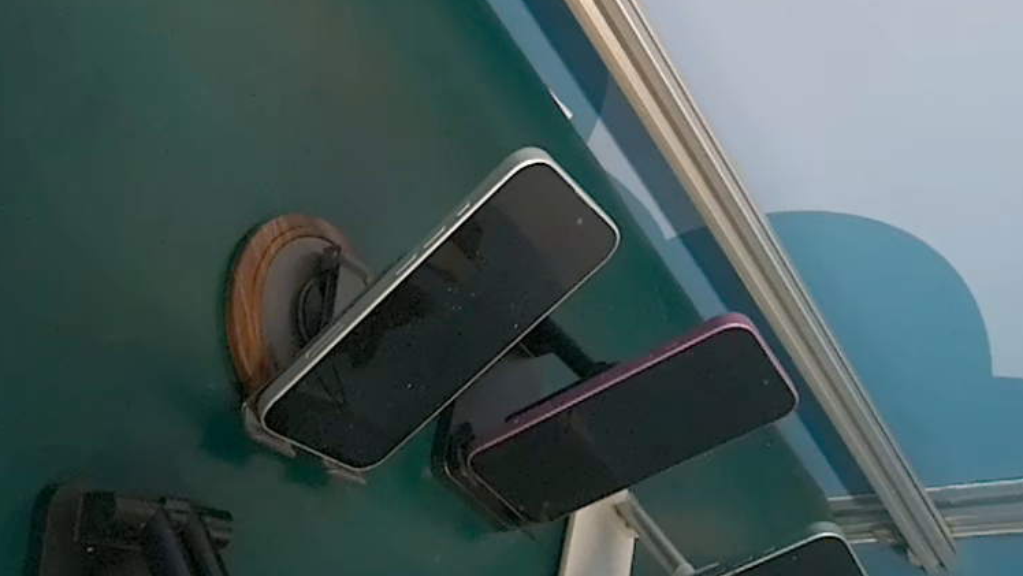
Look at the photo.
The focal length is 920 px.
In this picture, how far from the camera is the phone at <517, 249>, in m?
It's about 0.334 m away.
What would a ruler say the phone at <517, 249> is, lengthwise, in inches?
It's about 5.8 in long.
